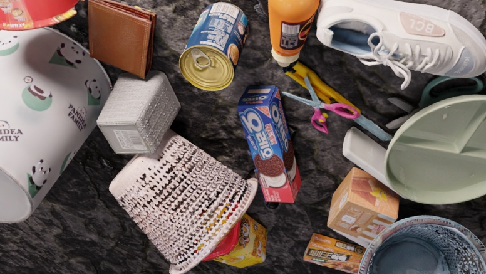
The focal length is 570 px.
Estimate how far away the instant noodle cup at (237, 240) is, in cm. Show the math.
Opposite edges: (246, 213), (204, 261)
Physical size parallel to the image plane ≈ 13.0 cm
Apparent size = √((246 − 204)² + (261 − 213)²) = 64 px
Depth = focal length × physical size ÷ apparent size = 570 × 13.0 ÷ 64 = 115.8 cm
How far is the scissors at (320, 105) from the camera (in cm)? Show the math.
Opposite edges: (282, 92), (360, 115)
Physical size parallel to the image plane ≈ 12.7 cm
Apparent size = √((360 − 282)² + (115 − 92)²) = 81 px
Depth = focal length × physical size ÷ apparent size = 570 × 12.7 ÷ 81 = 89.4 cm
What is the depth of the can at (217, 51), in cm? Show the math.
Opposite edges: (235, 5), (196, 87)
Physical size parallel to the image plane ≈ 12.7 cm
Apparent size = √((235 − 196)² + (87 − 5)²) = 91 px
Depth = focal length × physical size ÷ apparent size = 570 × 12.7 ÷ 91 = 79.5 cm
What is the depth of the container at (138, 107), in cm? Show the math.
Opposite edges: (100, 112), (178, 111)
Physical size parallel to the image plane ≈ 12.8 cm
Apparent size = √((178 − 100)² + (112 − 111)²) = 78 px
Depth = focal length × physical size ÷ apparent size = 570 × 12.8 ÷ 78 = 93.5 cm
